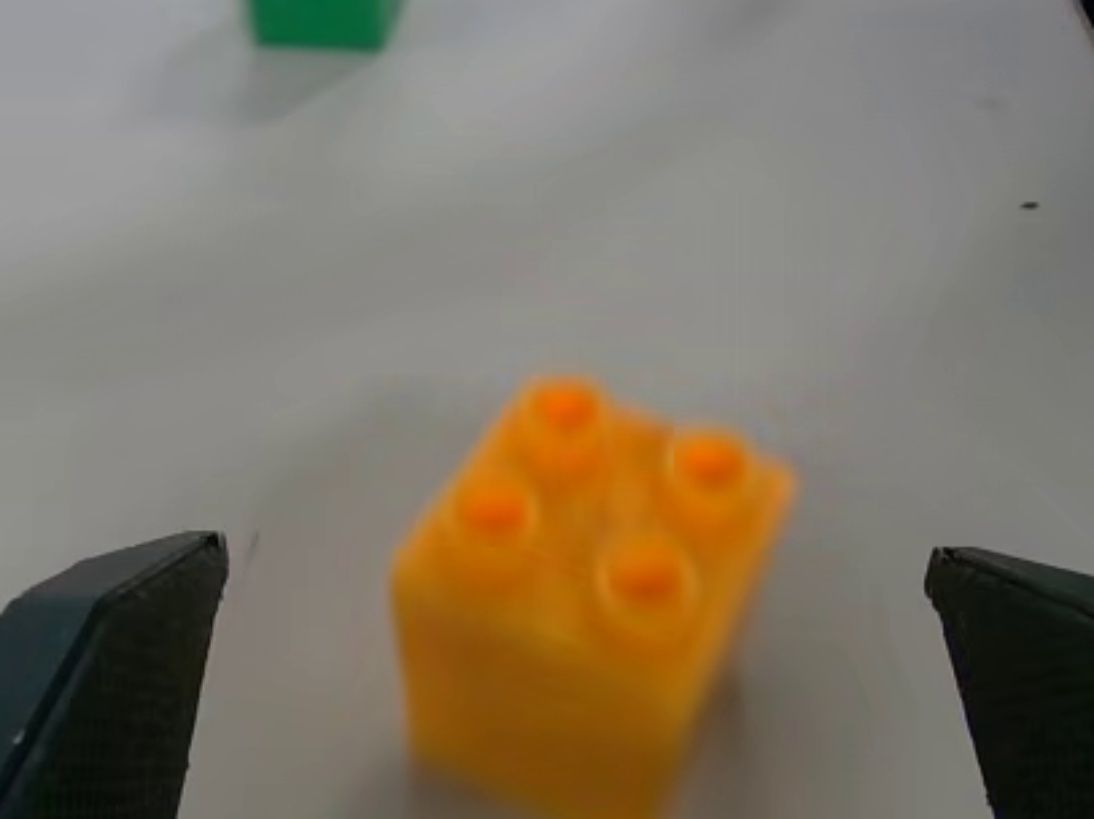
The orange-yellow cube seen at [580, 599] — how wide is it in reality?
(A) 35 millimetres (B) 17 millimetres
(A)
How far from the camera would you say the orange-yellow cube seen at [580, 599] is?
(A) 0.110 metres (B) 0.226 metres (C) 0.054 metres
(A)
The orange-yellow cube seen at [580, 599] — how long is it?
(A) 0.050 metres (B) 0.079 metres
(A)
